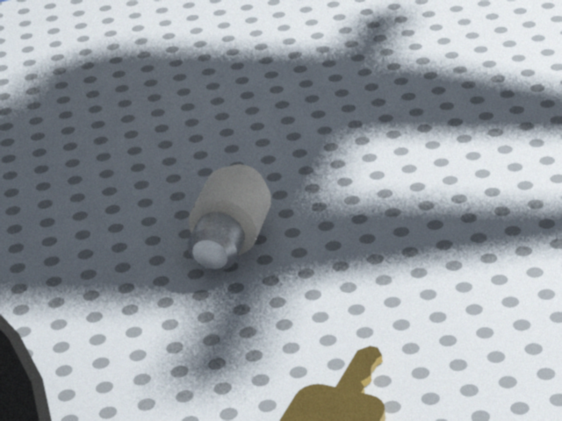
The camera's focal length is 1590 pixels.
The plug @ (227,216) appears at a camera distance of 0.502 m.
The surface at (205,231) is at a depth of 0.496 m.
From the viewpoint of this photo, the surface at (409,171) is 0.543 m away.
From the viewpoint of this photo, the surface at (293,418) is 0.445 m away.
From the viewpoint of this photo, the surface at (212,215) is 0.502 m away.
The straight-line distance between the surface at (212,215) and the plug @ (227,216) is 0.005 m.
Between the surface at (21,343) and the surface at (471,190), the greater distance from the camera belongs to the surface at (471,190).
As the crow flies, the surface at (409,171) to the surface at (180,302) is 0.097 m.
